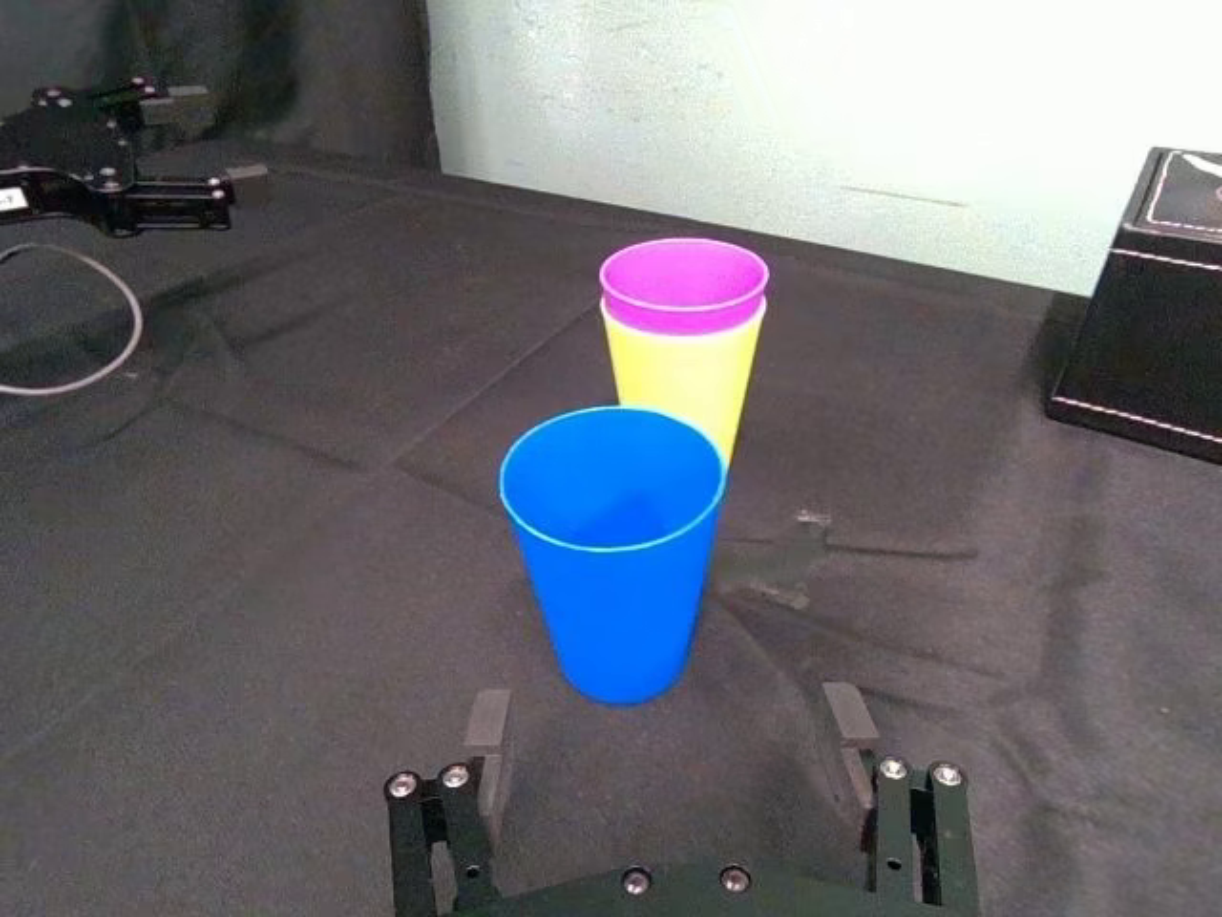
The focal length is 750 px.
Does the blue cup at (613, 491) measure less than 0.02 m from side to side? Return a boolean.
false
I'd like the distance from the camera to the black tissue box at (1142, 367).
About 32.6 cm from the camera.
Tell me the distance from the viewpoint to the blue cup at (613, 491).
Its depth is about 25.2 cm.
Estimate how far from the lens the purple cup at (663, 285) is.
It's about 31.0 cm away.
